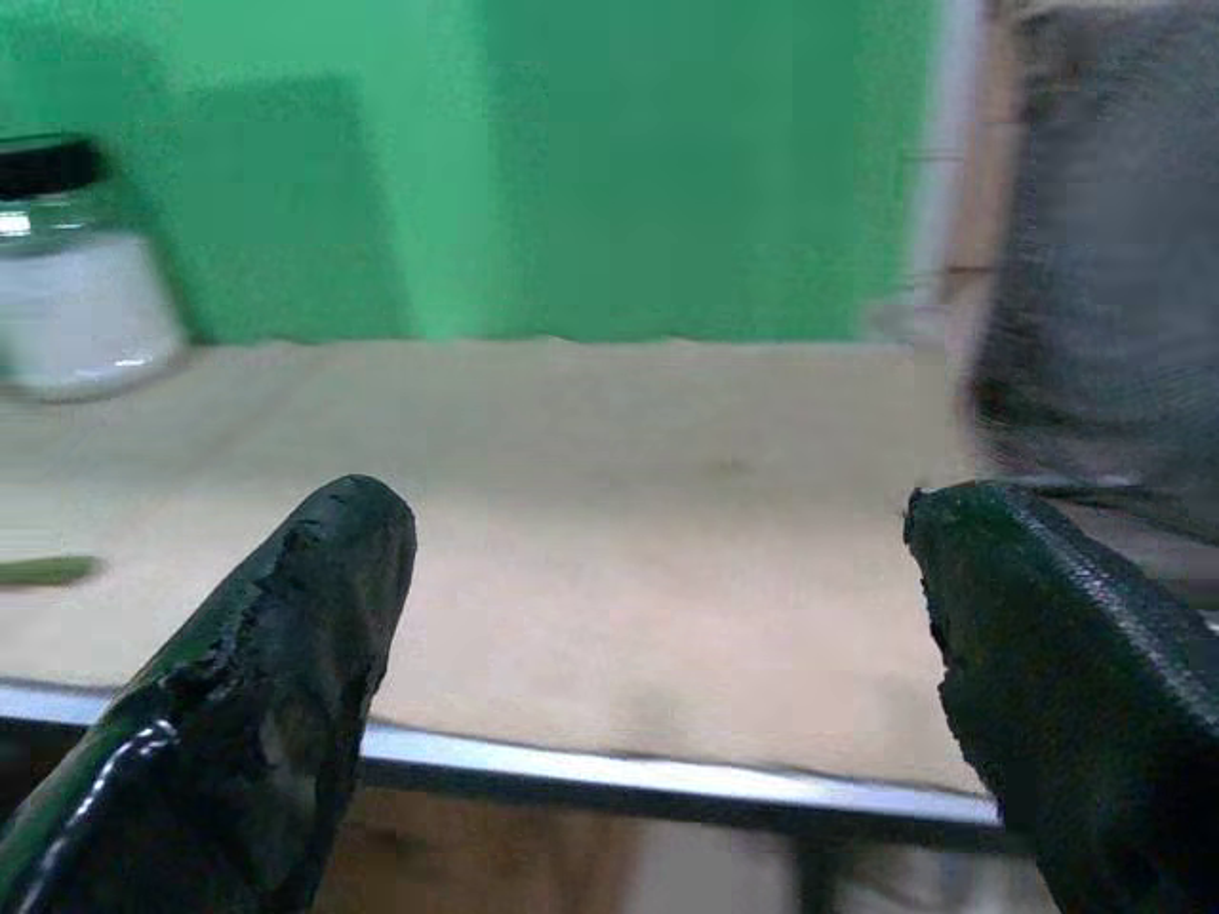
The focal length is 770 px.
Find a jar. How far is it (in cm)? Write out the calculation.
Position in the image: (65, 242)
Opposite edges: (92, 141), (92, 395)
Size in the image = 395 − 141 = 254 px
True size ≈ 15.9 cm
Depth = focal length × true size / size in the image = 770 × 15.9 / 254 = 48.2 cm
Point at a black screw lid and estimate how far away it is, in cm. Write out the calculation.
Position in the image: (52, 162)
Opposite edges: (48, 137), (52, 194)
Size in the image = √((52 − 48)² + (194 − 137)²) = 57 px
True size ≈ 3.4 cm
Depth = focal length × true size / size in the image = 770 × 3.4 / 57 = 45.9 cm
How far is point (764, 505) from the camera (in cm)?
35.1
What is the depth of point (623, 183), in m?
0.452
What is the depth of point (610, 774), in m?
0.240
